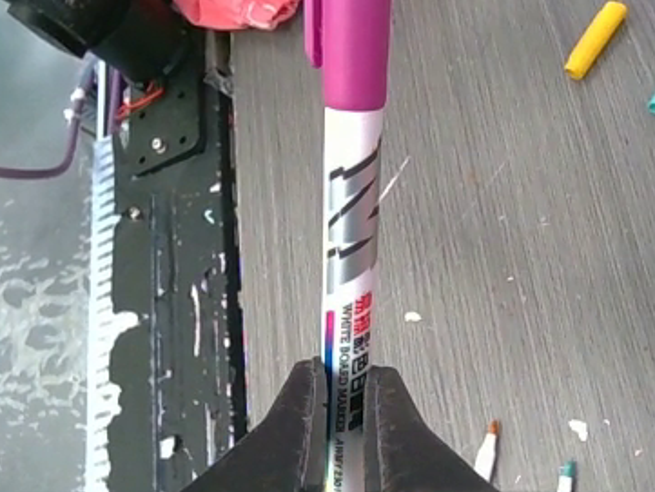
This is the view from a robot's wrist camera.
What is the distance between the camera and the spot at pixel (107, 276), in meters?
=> Approx. 0.530 meters
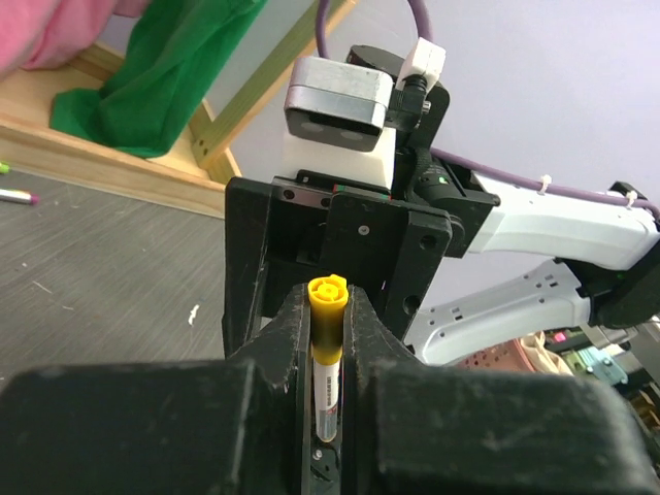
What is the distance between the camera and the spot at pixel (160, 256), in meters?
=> Approx. 0.470 meters
